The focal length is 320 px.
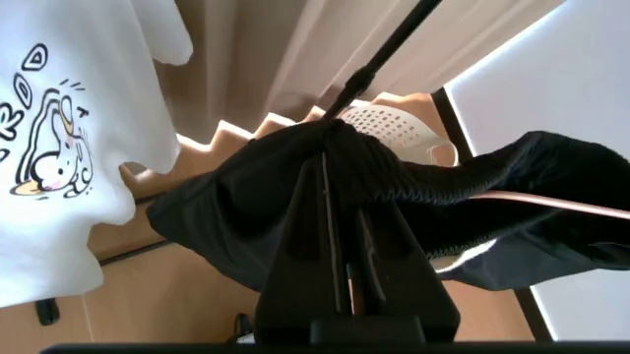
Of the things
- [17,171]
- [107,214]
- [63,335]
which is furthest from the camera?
[63,335]

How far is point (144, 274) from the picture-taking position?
1060mm

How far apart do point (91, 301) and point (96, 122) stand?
0.754 metres

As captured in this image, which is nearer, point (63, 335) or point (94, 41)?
point (94, 41)

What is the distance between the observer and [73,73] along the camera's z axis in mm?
387

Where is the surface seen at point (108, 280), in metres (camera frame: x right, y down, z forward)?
(-0.652, 0.334, 1.022)

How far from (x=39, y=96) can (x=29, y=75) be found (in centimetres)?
3.2

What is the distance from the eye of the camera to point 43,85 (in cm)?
34.9

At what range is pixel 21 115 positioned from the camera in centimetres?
31.3

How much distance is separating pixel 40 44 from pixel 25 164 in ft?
0.426

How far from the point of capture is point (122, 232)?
1084 millimetres

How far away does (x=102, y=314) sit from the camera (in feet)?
3.244

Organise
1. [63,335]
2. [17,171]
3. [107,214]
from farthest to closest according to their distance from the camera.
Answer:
[63,335] > [107,214] > [17,171]

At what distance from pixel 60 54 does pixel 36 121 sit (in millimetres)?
77

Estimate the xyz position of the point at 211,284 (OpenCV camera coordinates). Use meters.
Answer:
(-0.350, 0.377, 1.118)

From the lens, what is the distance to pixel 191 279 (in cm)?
110.3

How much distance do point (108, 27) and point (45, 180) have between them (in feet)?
0.665

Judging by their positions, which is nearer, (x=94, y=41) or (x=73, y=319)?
(x=94, y=41)

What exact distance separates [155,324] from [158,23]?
0.956 metres

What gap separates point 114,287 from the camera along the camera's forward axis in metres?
1.021

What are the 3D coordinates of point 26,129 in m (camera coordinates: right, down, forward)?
(-0.293, -0.050, 0.326)

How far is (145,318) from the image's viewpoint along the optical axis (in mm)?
1020

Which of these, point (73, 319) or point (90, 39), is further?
point (73, 319)
